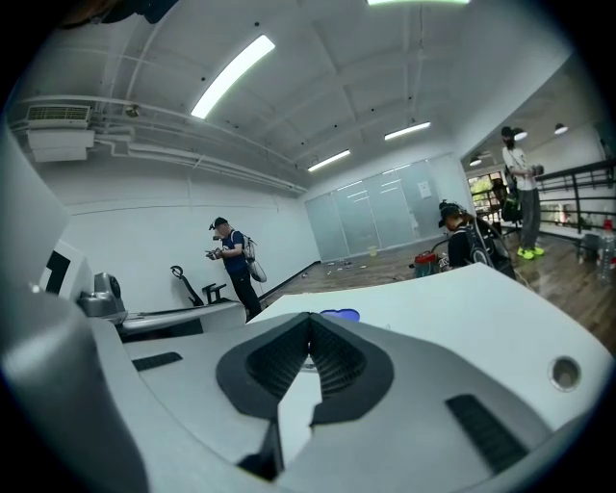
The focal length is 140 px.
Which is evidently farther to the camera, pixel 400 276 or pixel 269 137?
pixel 269 137

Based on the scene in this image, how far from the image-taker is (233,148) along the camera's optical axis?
271.3cm

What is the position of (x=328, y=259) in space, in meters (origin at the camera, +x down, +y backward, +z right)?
(0.537, -5.075, 0.650)

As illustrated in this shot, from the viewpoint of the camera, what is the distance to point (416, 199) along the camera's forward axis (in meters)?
3.582

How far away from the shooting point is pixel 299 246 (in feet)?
14.889

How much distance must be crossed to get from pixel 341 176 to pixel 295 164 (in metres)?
1.701

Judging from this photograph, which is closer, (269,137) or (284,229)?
(269,137)

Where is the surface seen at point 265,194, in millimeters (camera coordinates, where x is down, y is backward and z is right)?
(-1389, -3808, -1244)

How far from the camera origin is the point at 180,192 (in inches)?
75.55

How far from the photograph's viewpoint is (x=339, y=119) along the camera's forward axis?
2.986 m

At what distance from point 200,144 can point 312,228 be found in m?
4.066

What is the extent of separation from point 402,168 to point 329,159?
2273mm

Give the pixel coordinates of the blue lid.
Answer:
(339, 315)

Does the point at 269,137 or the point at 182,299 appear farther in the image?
the point at 269,137

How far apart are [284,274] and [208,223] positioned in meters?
2.148

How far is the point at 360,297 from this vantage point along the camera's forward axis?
477 millimetres

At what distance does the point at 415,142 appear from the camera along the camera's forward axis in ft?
10.731

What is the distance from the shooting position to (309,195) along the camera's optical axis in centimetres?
511.2
